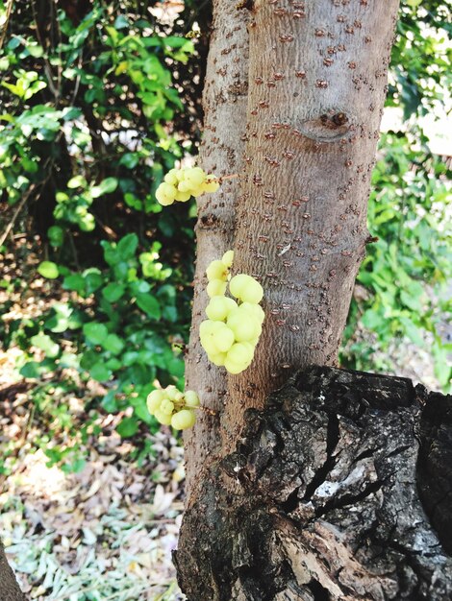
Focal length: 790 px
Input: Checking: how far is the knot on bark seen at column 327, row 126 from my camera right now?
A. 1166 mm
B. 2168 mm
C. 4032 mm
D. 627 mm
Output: D
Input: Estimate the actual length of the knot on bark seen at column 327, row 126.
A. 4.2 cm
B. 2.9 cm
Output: A
